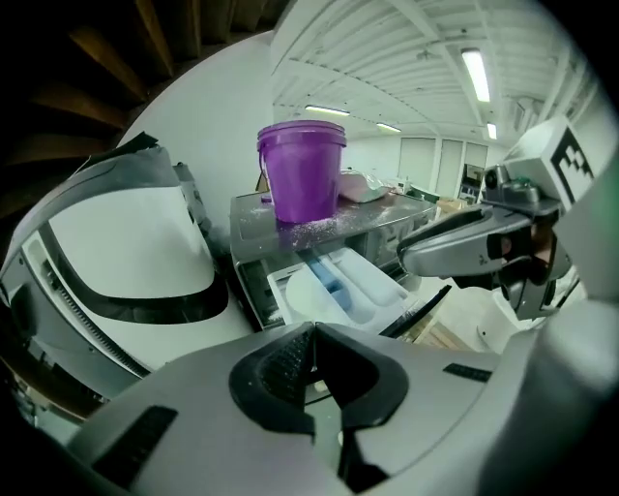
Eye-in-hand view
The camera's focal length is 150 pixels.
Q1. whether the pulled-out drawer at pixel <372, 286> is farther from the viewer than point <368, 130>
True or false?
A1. false

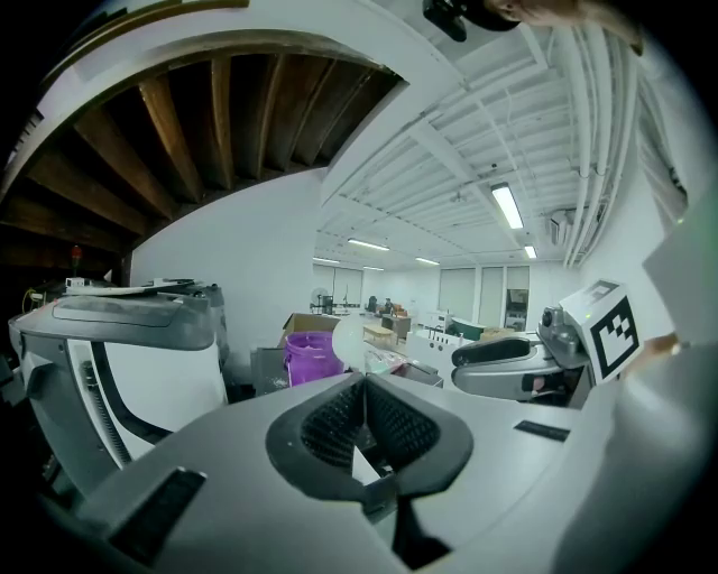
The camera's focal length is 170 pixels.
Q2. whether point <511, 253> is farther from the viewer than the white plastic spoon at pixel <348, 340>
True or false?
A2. true

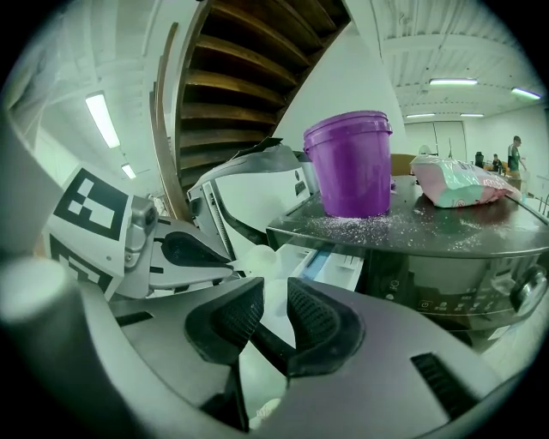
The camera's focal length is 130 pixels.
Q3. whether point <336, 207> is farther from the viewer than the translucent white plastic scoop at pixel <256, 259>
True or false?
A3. true

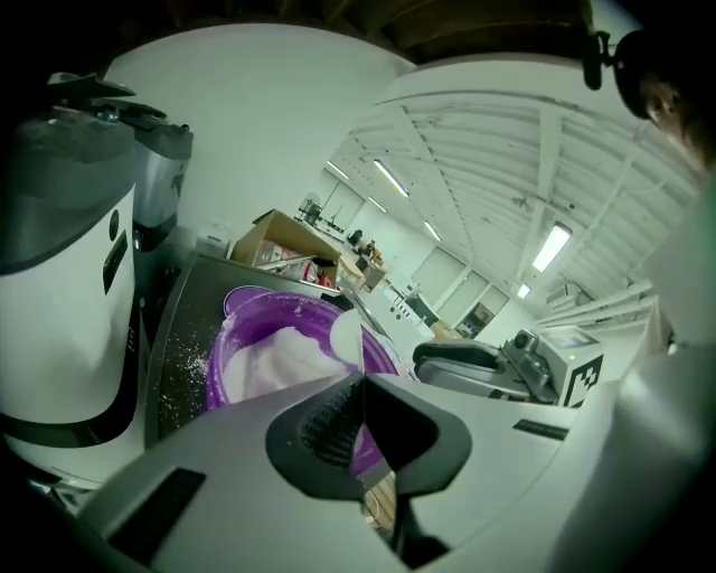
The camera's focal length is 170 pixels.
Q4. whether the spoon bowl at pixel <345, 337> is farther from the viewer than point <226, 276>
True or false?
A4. false

